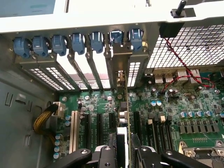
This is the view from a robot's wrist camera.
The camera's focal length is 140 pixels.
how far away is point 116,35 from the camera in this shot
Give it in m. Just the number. 0.143
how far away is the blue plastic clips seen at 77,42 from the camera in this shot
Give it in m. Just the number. 0.140
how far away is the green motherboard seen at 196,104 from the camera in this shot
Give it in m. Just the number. 0.232
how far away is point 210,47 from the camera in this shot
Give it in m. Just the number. 0.174
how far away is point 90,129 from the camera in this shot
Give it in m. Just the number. 0.228
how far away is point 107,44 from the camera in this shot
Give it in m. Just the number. 0.152
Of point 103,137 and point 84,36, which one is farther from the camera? point 103,137
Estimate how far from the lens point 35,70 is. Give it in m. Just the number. 0.168
